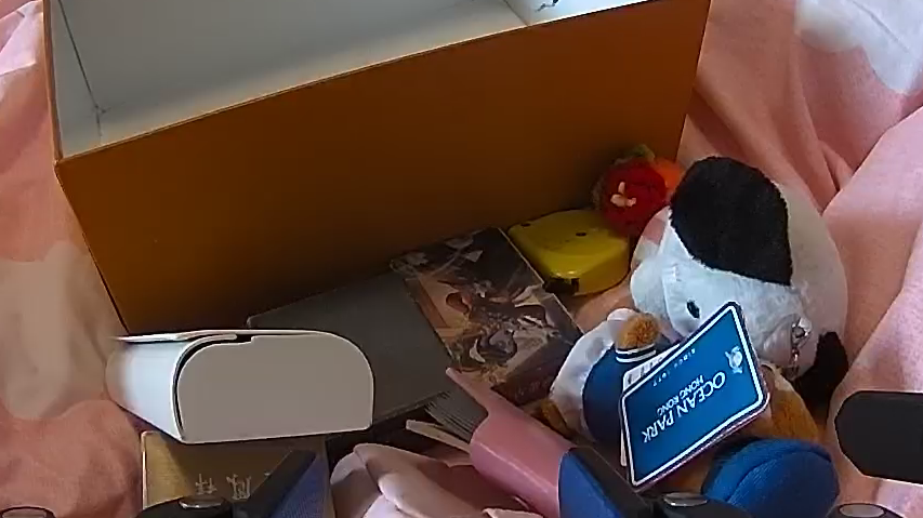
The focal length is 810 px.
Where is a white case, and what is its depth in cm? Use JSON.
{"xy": [249, 386], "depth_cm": 20.9}
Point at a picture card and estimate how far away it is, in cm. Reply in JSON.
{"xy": [492, 310], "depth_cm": 35.6}
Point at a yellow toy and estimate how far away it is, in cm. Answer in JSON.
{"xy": [568, 251], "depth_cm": 37.8}
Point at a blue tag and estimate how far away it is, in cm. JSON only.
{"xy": [693, 397], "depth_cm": 24.4}
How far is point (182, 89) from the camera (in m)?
0.498
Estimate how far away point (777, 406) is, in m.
0.238
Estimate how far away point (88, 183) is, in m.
0.280
